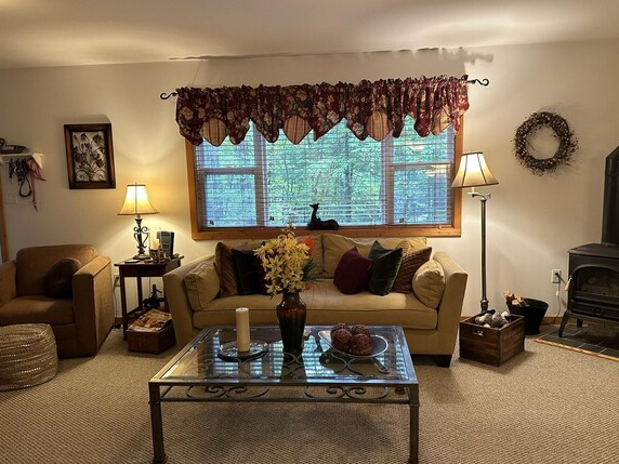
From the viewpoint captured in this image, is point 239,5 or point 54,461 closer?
point 54,461

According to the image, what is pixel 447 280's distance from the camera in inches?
120

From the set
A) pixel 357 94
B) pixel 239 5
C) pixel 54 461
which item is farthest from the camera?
pixel 357 94

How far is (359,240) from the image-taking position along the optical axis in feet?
13.2

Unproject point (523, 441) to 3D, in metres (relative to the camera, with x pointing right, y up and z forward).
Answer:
(1.07, -1.05, 2.19)

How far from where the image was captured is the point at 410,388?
1997mm

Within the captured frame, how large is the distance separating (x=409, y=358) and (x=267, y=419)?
0.87m

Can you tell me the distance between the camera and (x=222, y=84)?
13.3ft

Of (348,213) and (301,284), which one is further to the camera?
(348,213)

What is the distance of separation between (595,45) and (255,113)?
2.87m

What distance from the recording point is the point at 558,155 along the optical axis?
373cm

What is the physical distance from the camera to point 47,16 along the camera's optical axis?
9.81ft

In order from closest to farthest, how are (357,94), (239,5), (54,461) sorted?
(54,461)
(239,5)
(357,94)

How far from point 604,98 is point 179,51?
3.56 metres

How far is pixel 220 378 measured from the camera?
6.96 feet

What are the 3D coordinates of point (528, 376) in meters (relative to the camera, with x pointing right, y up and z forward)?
(1.45, -0.96, 2.91)

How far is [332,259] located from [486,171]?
4.59ft

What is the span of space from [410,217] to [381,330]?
1.58 meters

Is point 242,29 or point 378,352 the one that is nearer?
point 378,352

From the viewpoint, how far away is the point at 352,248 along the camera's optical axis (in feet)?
12.2

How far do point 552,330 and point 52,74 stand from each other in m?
4.97

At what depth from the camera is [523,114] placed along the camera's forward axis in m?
3.80

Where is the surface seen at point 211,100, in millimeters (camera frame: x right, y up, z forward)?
(-840, 1135, 3930)
